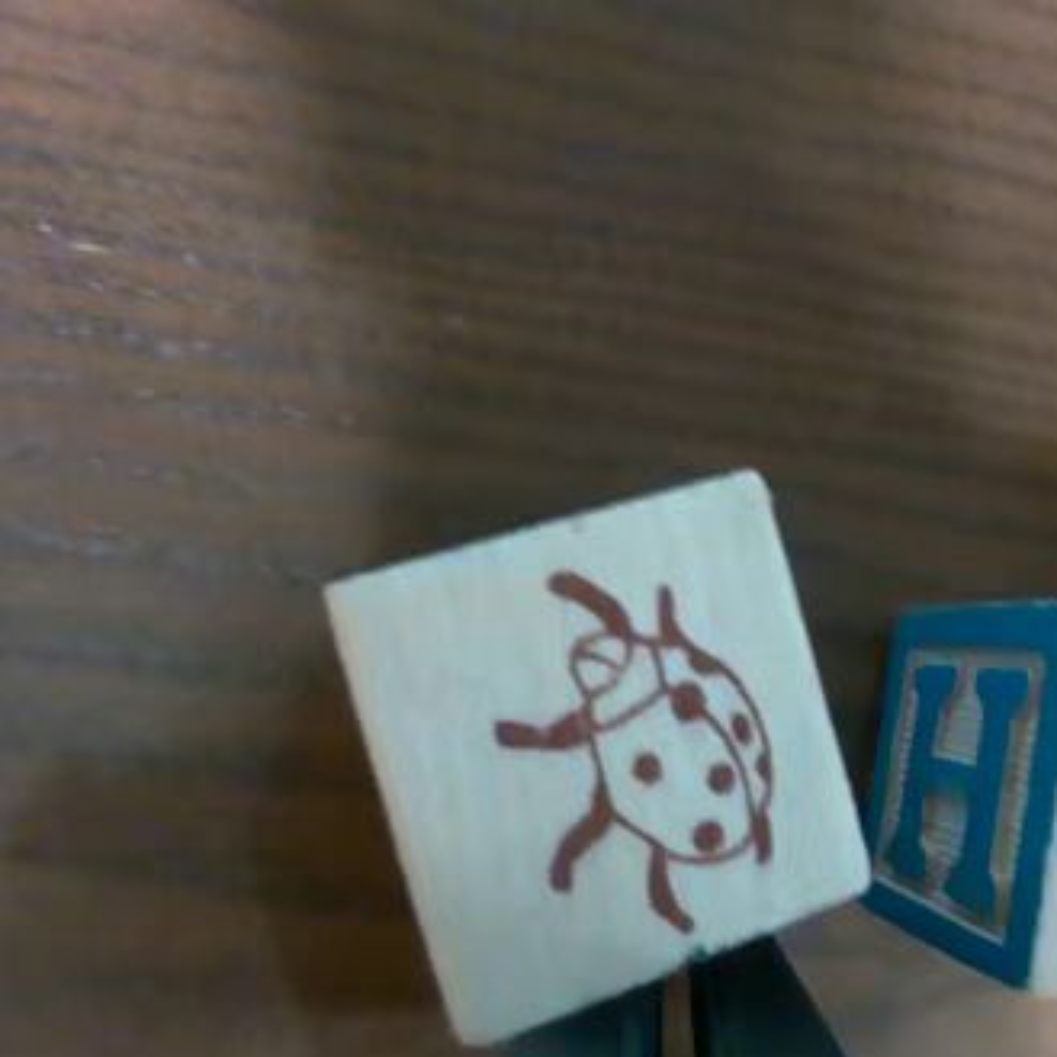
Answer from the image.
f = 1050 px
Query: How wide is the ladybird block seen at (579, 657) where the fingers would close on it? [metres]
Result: 0.030 m.
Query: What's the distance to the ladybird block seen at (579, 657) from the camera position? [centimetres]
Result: 6.8 cm.
